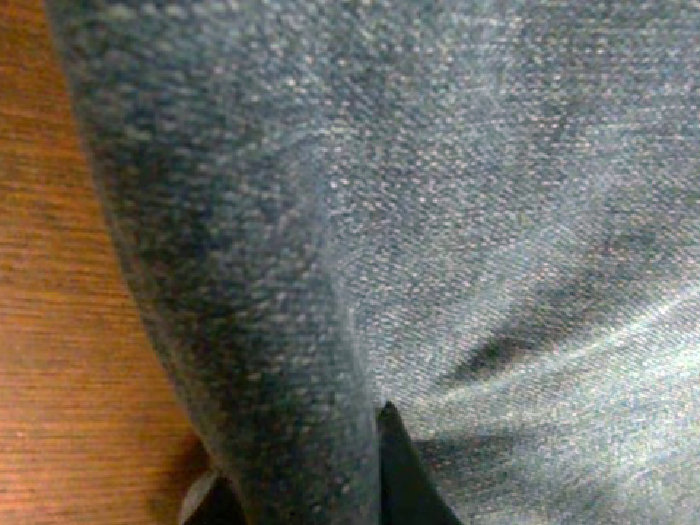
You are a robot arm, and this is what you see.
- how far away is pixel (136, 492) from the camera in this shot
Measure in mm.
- 116 millimeters
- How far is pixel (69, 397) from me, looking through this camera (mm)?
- 100 millimeters
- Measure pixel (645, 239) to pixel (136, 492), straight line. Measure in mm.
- 146 millimeters
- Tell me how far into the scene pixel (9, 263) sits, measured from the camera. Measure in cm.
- 8.7 centimeters
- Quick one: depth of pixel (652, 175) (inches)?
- 4.7 inches
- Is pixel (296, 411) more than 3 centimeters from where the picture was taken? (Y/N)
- Y
